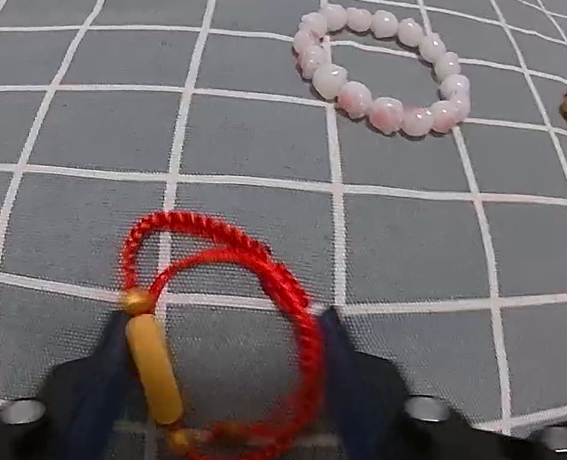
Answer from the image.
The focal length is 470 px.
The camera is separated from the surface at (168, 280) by 12.1 cm.
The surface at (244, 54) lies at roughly 16.9 cm from the camera.
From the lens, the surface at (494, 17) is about 21.6 cm away.
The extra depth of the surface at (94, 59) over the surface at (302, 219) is 2.2 cm.
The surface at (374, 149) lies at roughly 15.3 cm from the camera.
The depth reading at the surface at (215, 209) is 13.4 cm.
